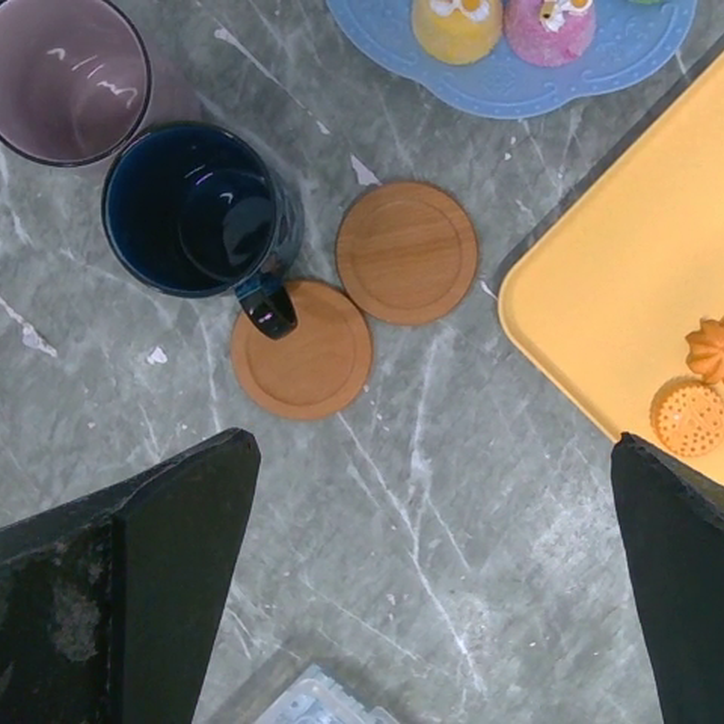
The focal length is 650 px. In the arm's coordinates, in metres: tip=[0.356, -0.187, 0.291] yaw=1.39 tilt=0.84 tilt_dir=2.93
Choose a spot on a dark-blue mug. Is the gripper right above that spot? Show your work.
Dark-blue mug: pixel (196, 208)
Spot straight below the gripper: (438, 373)
Error right in the picture ≈ -0.151 m
Error up in the picture ≈ 0.102 m
Picture right, in the arm's axes = (cos(yaw), sin(yaw)) = (cos(1.39), sin(1.39)) = (0.180, 0.984)
Picture up, in the arm's axes = (-sin(yaw), cos(yaw)) = (-0.984, 0.180)
Move = error right × picture right + error up × picture up = -0.151 × (0.180, 0.984) + 0.102 × (-0.984, 0.180) = (-0.128, -0.130) m
New position = tip + move = (0.356, -0.187) + (-0.128, -0.130) = (0.228, -0.317) m
Distance to move = √((-0.128)² + (-0.130)²) = 0.182 m
Lined up (within 0.02 m)? 0.182 ≥ 0.02, so no
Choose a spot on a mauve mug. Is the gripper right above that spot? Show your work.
Mauve mug: pixel (61, 76)
Spot straight below the gripper: (438, 373)
Error right in the picture ≈ -0.217 m
Error up in the picture ≈ 0.172 m
Picture right, in the arm's axes = (cos(yaw), sin(yaw)) = (cos(1.39), sin(1.39)) = (0.180, 0.984)
Picture up, in the arm's axes = (-sin(yaw), cos(yaw)) = (-0.984, 0.180)
Move = error right × picture right + error up × picture up = -0.217 × (0.180, 0.984) + 0.172 × (-0.984, 0.180) = (-0.208, -0.183) m
New position = tip + move = (0.356, -0.187) + (-0.208, -0.183) = (0.148, -0.370) m
Distance to move = √((-0.208)² + (-0.183)²) = 0.277 m
Lined up (within 0.02 m)? 0.277 ≥ 0.02, so no
